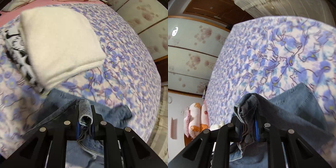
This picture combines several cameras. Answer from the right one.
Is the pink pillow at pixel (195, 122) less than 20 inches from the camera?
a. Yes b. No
b
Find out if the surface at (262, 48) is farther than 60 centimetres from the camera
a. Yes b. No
b
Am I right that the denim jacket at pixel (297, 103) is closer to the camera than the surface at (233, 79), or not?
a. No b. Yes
b
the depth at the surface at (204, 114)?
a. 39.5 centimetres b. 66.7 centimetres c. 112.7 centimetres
c
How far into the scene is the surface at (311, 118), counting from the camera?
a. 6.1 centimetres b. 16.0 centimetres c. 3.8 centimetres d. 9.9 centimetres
b
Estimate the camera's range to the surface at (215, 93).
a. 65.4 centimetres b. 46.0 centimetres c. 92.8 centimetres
c
